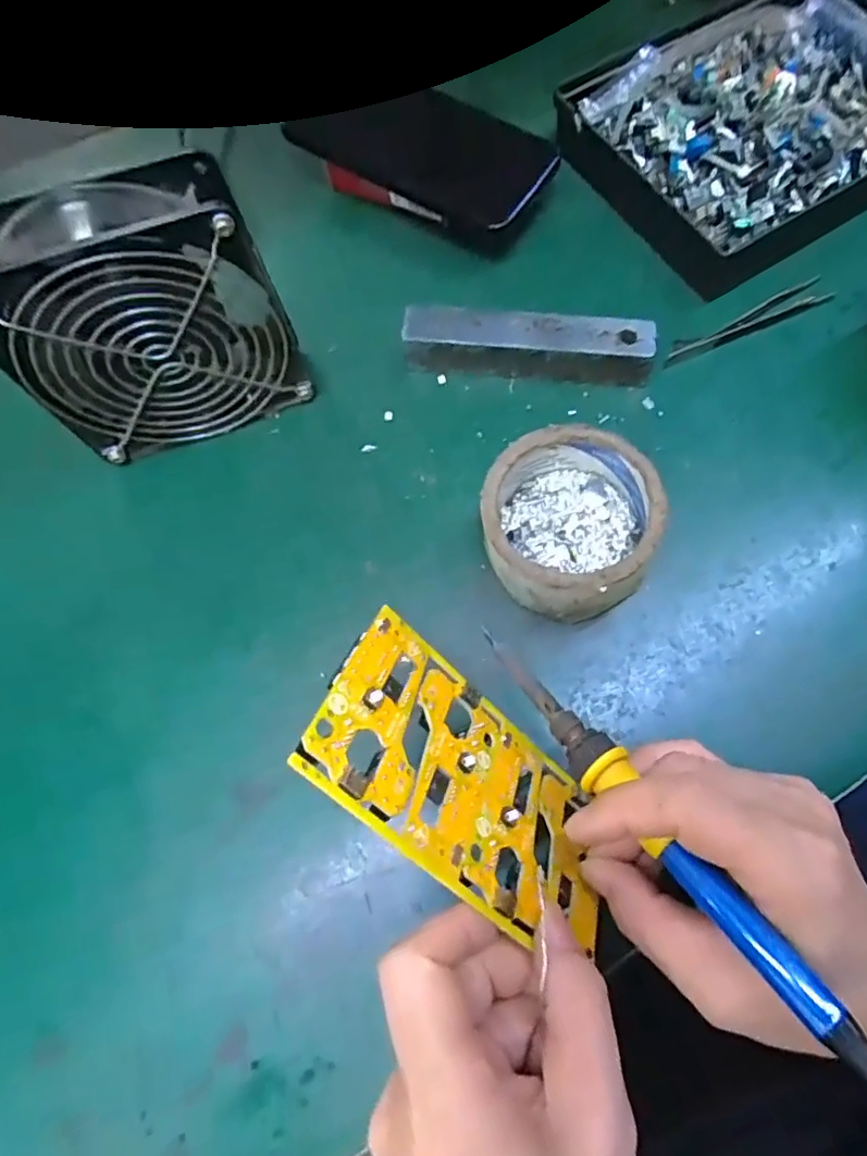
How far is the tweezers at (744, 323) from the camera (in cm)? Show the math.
Edges: (664, 366), (832, 293)
Physical size across the line of sight ~ 11.0 cm
Size in pixels = sqrt((832 - 664)**2 + (366 - 293)**2) = 183 px
Focal length ~ 630 px
Depth = focal length * physical size / size in pixels = 630 * 11.0 / 183 = 37.9 cm
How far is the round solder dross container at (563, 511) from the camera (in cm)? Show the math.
Edges: (574, 424), (574, 623)
Physical size across the line of sight ~ 9.9 cm
Size in pixels = 623 - 424 = 199 px
Depth = focal length * physical size / size in pixels = 630 * 9.9 / 199 = 31.3 cm
